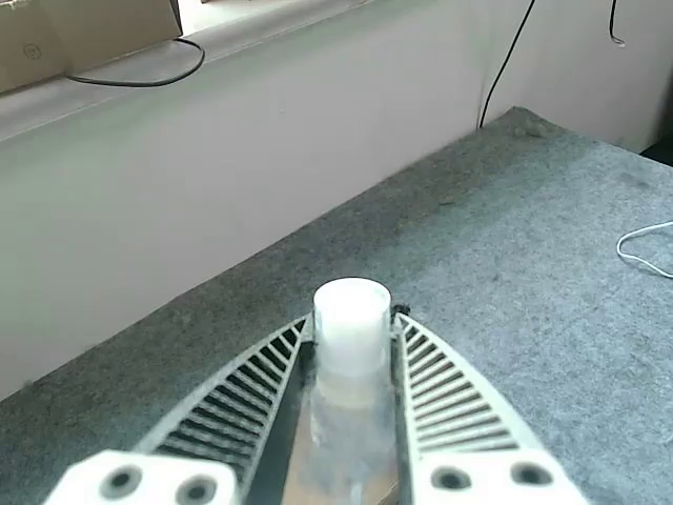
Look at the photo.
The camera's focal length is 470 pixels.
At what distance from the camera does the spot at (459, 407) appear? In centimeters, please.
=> 9.5cm
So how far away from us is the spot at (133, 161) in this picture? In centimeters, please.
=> 43.8cm
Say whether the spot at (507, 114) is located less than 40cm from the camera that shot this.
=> no
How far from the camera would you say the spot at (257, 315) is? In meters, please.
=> 0.510m
